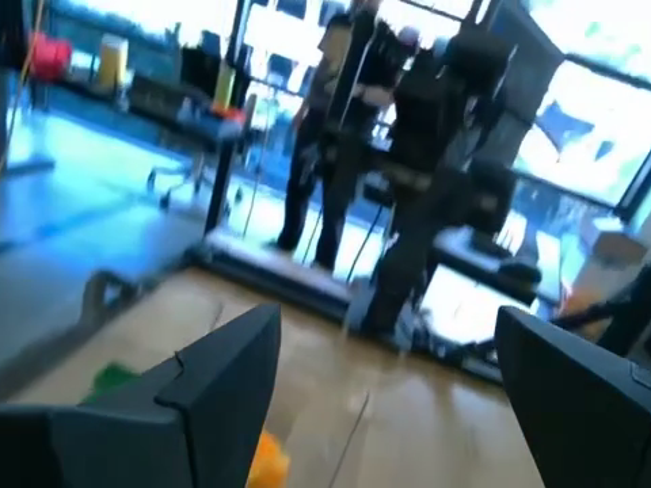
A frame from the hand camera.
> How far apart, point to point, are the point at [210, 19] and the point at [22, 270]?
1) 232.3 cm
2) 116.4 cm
1
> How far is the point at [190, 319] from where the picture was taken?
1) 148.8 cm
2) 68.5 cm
2
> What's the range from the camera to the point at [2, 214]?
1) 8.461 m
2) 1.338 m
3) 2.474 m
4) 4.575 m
3
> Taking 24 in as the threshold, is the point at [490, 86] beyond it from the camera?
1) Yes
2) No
2
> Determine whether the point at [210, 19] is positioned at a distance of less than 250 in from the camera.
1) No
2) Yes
2
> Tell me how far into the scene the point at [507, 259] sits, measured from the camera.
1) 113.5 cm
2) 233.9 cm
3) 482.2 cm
1
